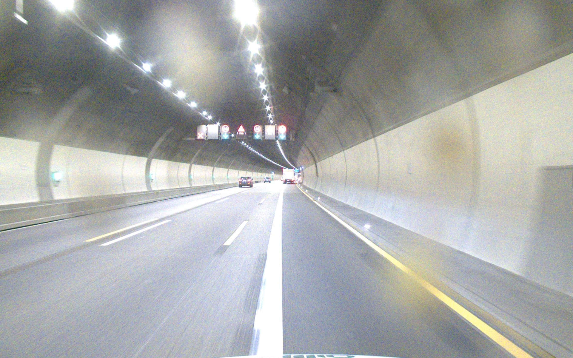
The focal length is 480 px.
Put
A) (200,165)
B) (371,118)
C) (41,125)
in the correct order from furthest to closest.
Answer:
(200,165), (41,125), (371,118)

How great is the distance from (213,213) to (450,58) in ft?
40.8

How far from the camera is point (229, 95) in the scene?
136 feet

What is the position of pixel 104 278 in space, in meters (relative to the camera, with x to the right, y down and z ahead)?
(-2.73, 1.42, 7.04)

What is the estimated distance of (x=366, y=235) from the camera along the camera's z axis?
43.2ft

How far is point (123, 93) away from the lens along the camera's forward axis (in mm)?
30043

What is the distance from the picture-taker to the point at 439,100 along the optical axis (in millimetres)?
11365

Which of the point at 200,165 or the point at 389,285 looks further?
the point at 200,165

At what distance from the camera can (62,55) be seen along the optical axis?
21.3m

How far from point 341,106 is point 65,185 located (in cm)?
1716

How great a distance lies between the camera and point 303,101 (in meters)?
31.1

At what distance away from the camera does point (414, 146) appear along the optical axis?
14.2 m

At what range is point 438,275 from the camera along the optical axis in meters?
7.29

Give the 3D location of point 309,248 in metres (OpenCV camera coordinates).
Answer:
(0.41, 1.49, 10.39)

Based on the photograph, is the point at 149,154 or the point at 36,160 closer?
the point at 36,160

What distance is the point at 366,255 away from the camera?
31.4ft

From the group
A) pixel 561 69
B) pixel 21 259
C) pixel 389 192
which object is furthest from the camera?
pixel 389 192

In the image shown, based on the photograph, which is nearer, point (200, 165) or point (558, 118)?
point (558, 118)

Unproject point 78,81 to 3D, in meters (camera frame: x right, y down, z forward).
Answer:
(-10.82, -4.60, 24.50)

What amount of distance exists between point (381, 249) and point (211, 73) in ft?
81.1

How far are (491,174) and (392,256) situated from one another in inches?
94.6

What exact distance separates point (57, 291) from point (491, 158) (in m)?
7.51

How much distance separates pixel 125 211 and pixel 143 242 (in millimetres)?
10164
